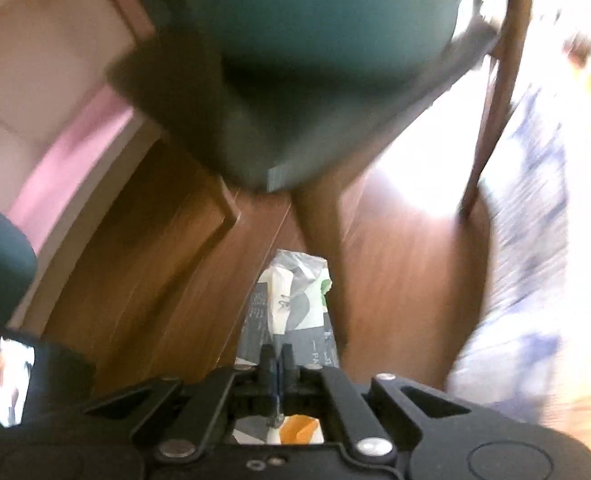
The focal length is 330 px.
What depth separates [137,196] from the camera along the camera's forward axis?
2.836 ft

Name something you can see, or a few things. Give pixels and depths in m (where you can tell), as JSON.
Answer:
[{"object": "lit phone screen", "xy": [11, 381]}, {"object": "teal-seated chair", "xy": [307, 57], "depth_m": 0.169}]

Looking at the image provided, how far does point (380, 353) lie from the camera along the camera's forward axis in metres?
0.53

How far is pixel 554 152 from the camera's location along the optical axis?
231mm

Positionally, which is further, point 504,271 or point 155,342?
point 155,342

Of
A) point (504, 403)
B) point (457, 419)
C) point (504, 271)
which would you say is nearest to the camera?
point (457, 419)

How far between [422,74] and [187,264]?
0.65m

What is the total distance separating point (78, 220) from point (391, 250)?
0.80 m

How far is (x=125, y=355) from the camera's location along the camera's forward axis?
62.9 cm

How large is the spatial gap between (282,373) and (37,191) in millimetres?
774

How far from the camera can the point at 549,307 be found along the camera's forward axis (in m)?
0.18

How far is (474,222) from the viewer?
61.6 cm

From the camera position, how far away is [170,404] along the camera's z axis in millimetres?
70

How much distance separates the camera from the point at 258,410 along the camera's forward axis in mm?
87

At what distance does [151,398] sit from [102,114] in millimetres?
830

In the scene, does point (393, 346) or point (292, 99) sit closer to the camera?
point (292, 99)

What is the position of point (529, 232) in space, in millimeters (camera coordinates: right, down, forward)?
(219, -13, 257)

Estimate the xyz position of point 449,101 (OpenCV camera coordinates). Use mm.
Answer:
(435, -399, 818)
